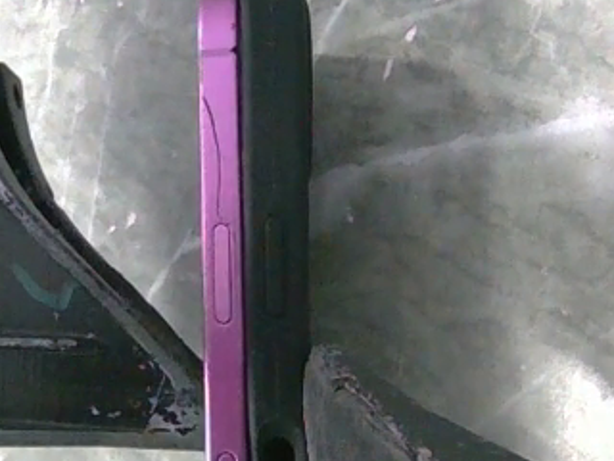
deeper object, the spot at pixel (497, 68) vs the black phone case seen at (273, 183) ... spot at pixel (497, 68)
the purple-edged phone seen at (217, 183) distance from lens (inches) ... 5.8
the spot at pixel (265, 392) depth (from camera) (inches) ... 5.8
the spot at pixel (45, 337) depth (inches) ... 7.2
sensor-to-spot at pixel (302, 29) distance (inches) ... 6.1
